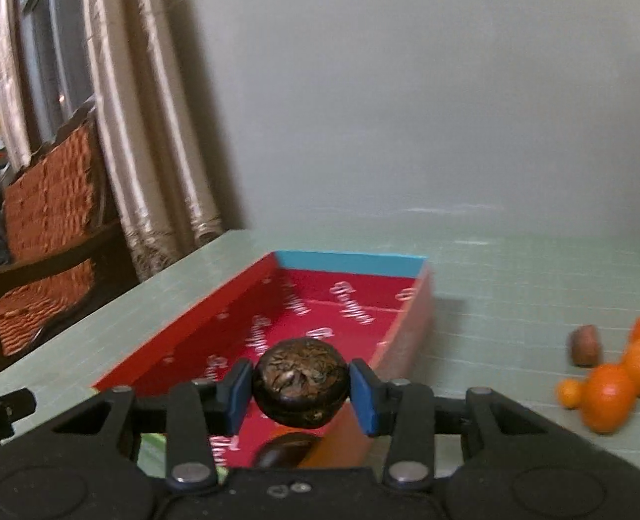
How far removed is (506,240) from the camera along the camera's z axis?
17.32 inches

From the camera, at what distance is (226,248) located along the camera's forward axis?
623 mm

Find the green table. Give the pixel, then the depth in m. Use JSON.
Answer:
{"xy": [509, 290], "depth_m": 0.337}

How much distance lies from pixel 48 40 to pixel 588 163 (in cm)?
227.3

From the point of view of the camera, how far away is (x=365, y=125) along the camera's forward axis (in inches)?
21.59

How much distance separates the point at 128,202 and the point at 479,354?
27.44 inches

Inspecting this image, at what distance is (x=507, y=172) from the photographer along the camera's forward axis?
1.507ft

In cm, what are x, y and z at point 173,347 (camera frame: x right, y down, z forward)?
(-11.7, 6.9, 27.4)

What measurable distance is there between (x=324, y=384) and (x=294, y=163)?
579 mm

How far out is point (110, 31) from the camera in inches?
21.52

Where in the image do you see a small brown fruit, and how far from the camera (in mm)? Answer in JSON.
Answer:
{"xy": [586, 345], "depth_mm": 207}

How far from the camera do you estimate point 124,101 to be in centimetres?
60.6

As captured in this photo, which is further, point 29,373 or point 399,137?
point 399,137

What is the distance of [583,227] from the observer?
420mm

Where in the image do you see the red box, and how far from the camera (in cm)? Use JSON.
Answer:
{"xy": [336, 309], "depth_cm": 36.3}

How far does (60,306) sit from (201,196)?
0.72 meters

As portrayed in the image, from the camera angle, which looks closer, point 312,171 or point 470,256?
point 470,256

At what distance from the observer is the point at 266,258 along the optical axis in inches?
14.75

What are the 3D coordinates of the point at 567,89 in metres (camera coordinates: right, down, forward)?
(0.323, -0.225, 0.363)

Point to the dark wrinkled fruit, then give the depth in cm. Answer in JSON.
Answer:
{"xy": [300, 381], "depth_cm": 11.3}

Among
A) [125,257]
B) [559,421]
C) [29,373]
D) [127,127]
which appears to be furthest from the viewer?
[125,257]
